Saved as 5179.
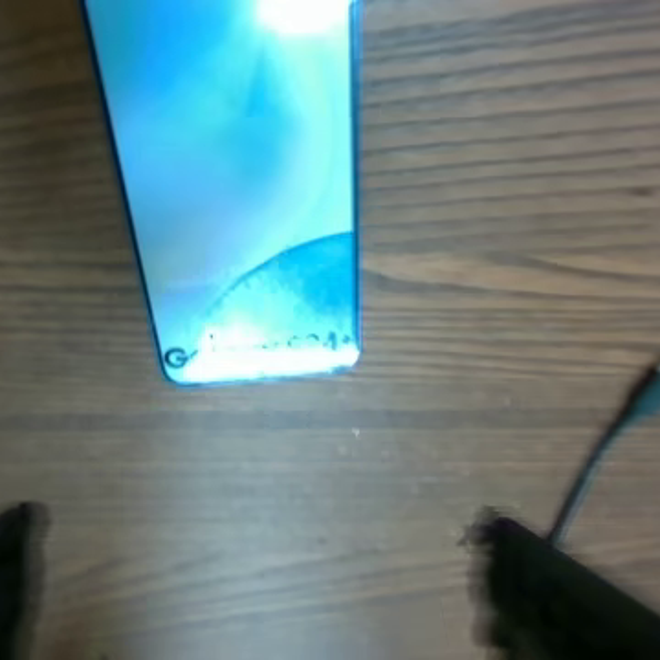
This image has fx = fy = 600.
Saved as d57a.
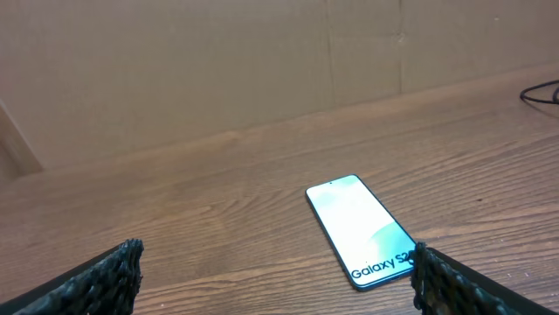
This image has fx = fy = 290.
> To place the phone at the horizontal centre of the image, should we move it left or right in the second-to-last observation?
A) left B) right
B
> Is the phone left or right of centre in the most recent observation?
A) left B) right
B
